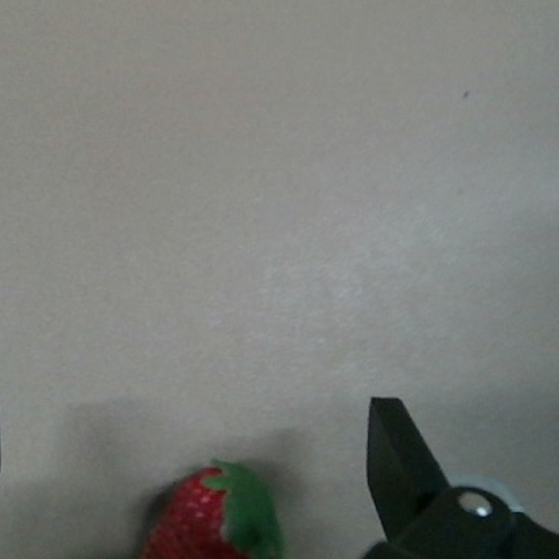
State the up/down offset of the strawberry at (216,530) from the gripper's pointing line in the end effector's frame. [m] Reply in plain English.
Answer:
Go 0.024 m down.
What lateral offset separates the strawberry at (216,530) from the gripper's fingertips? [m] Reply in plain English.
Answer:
Roughly 0.008 m to the right for the strawberry at (216,530).
